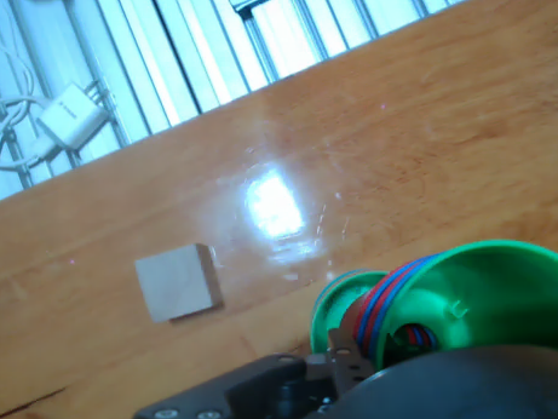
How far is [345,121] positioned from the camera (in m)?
0.455

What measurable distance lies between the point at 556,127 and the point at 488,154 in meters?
0.057

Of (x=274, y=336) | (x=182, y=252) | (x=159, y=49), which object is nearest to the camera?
(x=182, y=252)

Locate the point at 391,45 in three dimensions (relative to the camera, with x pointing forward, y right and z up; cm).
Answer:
(45.9, 9.3, 13.6)

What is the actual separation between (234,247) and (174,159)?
3.55 inches

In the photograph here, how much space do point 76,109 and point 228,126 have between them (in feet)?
0.404

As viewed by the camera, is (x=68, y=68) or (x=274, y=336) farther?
(x=68, y=68)

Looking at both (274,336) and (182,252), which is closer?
(182,252)

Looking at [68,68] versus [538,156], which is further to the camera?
[68,68]

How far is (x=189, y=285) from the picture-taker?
39.7 cm

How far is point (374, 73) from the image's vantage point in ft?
1.502

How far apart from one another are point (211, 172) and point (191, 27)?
0.128 meters

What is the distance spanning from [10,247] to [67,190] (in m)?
0.067

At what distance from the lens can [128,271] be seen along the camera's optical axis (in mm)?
452

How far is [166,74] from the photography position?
1.539 feet

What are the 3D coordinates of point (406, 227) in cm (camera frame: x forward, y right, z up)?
(44.5, 10.3, -1.4)

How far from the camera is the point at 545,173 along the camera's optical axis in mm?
443

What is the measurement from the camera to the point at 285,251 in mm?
447

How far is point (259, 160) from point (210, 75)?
0.281ft

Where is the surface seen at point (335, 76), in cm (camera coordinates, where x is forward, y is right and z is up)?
(45.9, 4.7, 11.1)

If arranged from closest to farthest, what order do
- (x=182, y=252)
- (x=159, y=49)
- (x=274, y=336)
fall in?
(x=182, y=252)
(x=274, y=336)
(x=159, y=49)

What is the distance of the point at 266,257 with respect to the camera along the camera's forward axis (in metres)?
0.448

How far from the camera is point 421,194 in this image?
1.465 ft
